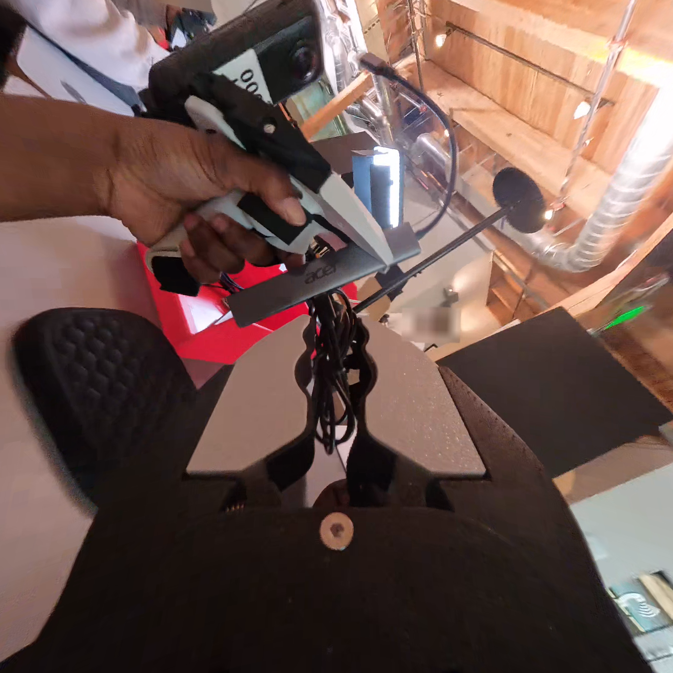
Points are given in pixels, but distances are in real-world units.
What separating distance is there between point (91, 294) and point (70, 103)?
19.6cm

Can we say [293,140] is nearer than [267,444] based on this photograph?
No

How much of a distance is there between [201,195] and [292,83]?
0.346 feet

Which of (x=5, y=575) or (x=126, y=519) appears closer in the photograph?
(x=126, y=519)

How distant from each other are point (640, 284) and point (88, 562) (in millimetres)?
3417

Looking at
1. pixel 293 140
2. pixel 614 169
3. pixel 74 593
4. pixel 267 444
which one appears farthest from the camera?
pixel 614 169

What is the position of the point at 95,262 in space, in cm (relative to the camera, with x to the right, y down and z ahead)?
(-26.8, -8.2, 31.5)

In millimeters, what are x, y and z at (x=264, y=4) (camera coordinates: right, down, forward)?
(-43, -198, 168)

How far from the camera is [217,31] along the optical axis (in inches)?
6.61

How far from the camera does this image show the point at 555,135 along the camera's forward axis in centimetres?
308.3

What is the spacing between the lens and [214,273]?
0.625ft

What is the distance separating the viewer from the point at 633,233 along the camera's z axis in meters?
2.522

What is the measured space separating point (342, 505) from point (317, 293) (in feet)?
0.848

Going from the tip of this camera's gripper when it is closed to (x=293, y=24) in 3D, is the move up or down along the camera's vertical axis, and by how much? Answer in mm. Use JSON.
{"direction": "up", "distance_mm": 175}

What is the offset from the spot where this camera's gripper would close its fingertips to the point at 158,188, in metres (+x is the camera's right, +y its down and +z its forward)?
(-0.102, -0.077, 0.017)

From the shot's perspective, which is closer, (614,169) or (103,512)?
(103,512)

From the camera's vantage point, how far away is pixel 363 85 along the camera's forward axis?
4689 mm

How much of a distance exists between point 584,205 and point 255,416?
388.3 cm

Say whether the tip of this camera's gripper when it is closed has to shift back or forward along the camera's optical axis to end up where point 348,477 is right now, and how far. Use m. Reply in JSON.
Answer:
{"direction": "forward", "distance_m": 0.182}

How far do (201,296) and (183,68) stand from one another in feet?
1.084

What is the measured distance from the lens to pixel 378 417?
0.077 meters

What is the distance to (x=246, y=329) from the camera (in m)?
0.350

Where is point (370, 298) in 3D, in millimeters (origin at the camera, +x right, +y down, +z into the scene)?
(221, -246, 1825)

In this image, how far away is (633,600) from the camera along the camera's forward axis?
10.323ft

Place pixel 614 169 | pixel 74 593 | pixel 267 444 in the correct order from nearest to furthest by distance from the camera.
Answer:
pixel 74 593 → pixel 267 444 → pixel 614 169

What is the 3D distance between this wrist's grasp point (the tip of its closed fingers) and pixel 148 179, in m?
0.132

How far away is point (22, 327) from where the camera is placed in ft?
0.700
